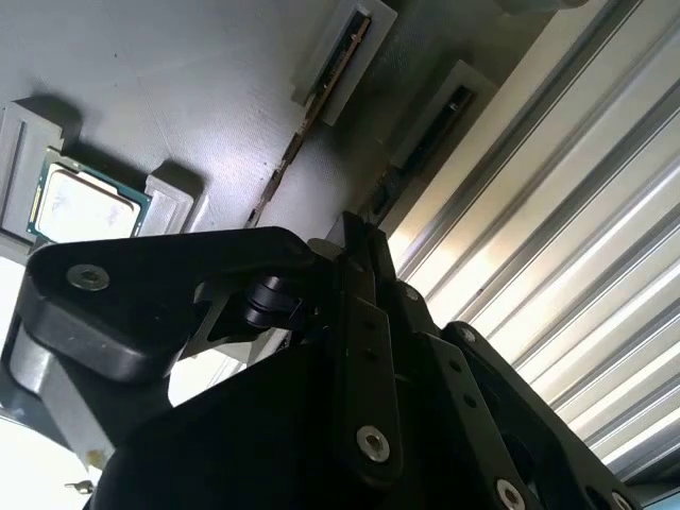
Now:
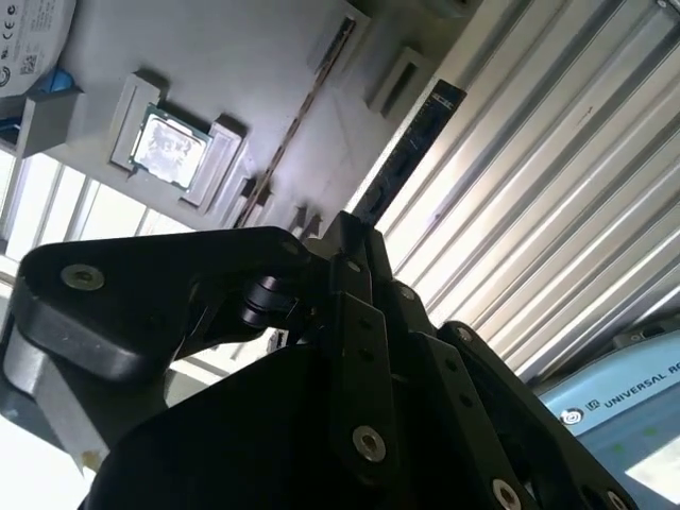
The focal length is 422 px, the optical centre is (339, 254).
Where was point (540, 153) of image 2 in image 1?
[642, 214]
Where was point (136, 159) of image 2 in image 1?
[38, 228]
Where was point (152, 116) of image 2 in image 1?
[54, 167]
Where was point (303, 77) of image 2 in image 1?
[287, 105]
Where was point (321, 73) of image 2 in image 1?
[315, 103]
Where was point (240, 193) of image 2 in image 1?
hidden
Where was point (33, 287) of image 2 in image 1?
on the gripper
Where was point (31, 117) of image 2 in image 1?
out of view
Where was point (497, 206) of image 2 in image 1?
[571, 285]
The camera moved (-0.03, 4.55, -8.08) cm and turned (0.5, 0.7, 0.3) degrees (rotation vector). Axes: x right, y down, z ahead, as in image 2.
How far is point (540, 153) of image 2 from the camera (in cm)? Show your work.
Match in image 1: (642, 214)
Lens distortion: small
With the camera's turn undone = (642, 214) rotated by (-0.5, -0.7, -0.3) degrees = (634, 216)
Shift in x = 634 − 540 = 94 px
Pixels from centre = 634 − 339 = 295 px
Depth = (focal length × move right − pixels from centre × move ahead) / shift = (422 × (-0.03) − 295 × (-8.08)) / 94 = (-12.66 − (-2383.6)) / 94 = 2370.94 / 94 = 25.2 cm
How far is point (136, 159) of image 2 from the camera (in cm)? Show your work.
Match in image 1: (38, 228)
Lens distortion: small
With the camera's turn undone = (38, 228) rotated by (-0.5, -0.7, -0.3) degrees = (30, 233)
Shift in x = 30 − 136 = -106 px
Pixels from centre = 30 − 339 = -309 px
Depth = (focal length × move right − pixels from centre × move ahead) / shift = (422 × (-0.03) − (-309) × (-8.08)) / (-106) = (-12.66 − 2496.72) / (-106) = -2509.38 / (-106) = 23.7 cm
